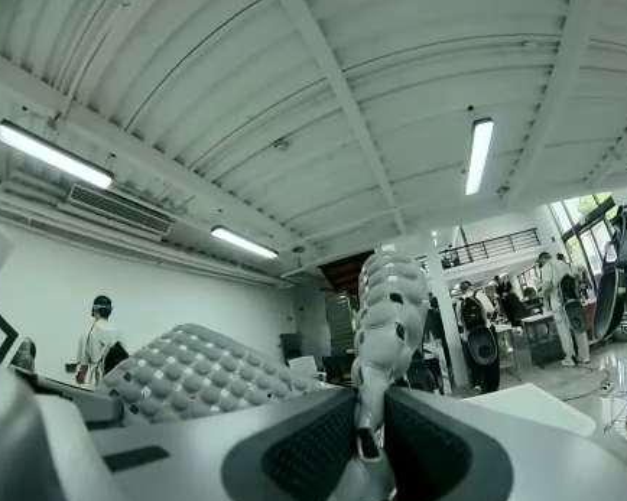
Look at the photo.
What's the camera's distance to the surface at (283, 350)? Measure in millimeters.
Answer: about 4597 mm
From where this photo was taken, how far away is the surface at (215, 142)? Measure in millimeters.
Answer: about 1917 mm
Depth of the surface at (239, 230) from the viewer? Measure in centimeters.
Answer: about 332.3 cm
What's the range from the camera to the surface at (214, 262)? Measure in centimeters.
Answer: about 349.7 cm
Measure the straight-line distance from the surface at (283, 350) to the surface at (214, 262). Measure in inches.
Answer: about 96.1 in
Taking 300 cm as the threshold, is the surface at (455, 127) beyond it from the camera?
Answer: no
